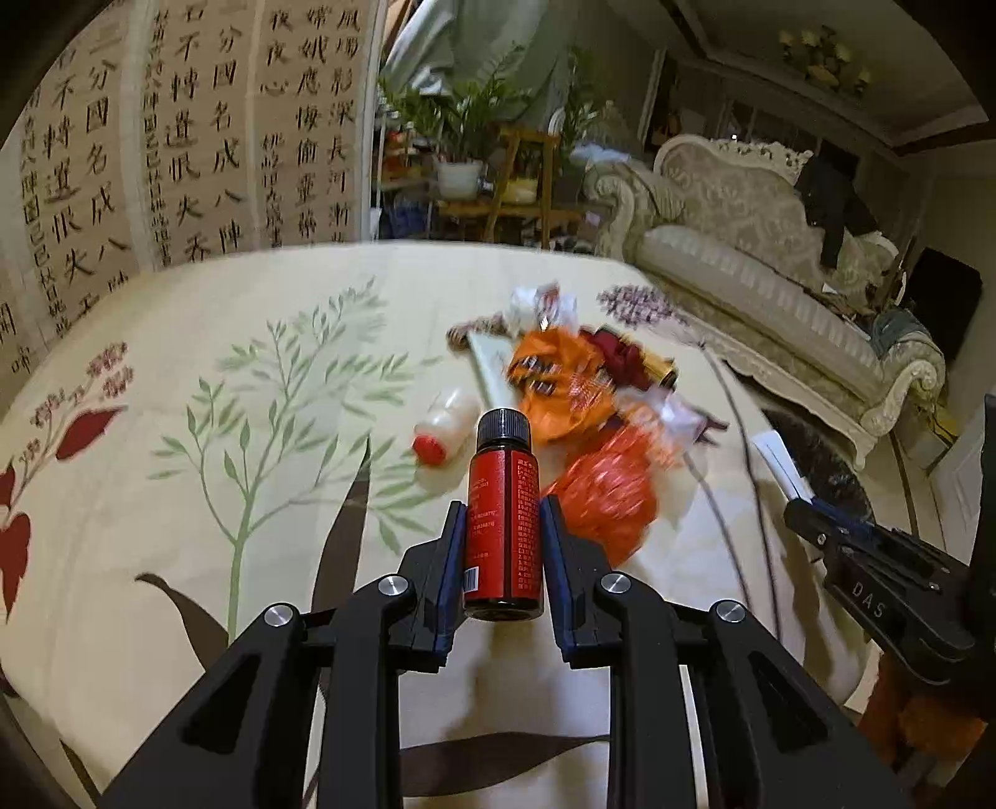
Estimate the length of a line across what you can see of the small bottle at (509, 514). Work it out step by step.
True size ≈ 2.1 cm
Edges: (467, 516), (538, 513)
Apparent size = √((538 - 467)² + (516 - 513)²) = 71 px
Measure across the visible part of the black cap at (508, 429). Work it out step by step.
True size ≈ 1.8 cm
Edges: (478, 429), (530, 429)
Apparent size = 530 - 478 = 52 px
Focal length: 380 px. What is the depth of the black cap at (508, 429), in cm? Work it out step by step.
Depth = focal length × true size / apparent size = 380 × 1.8 / 52 = 13.2 cm
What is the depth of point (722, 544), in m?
0.18
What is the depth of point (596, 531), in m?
0.14
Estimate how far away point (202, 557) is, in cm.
13.0
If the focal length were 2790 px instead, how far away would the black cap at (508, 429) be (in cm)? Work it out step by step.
Depth = focal length × true size / apparent size = 2790 × 1.8 / 52 = 96.6 cm
